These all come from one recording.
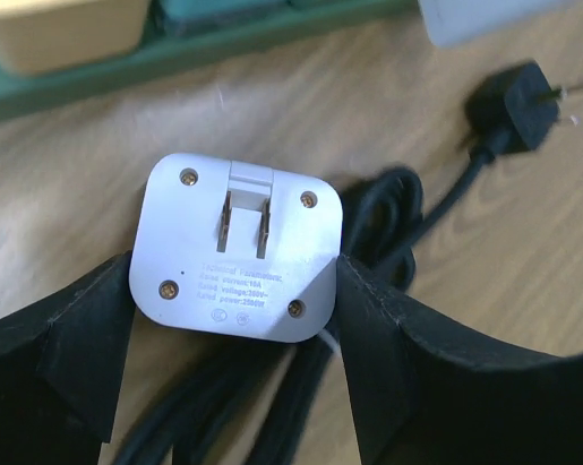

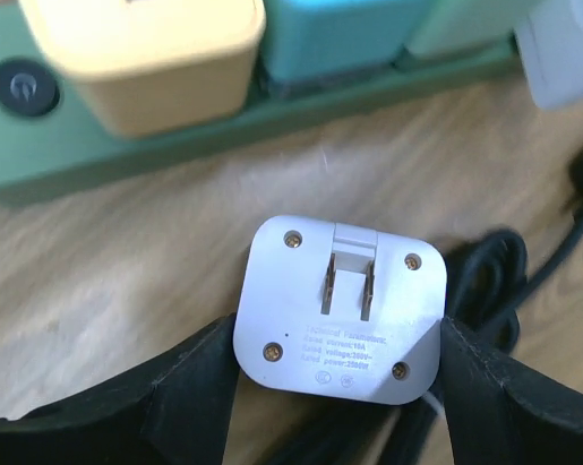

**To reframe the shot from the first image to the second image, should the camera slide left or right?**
left

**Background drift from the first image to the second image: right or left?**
right

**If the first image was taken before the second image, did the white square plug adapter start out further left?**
yes

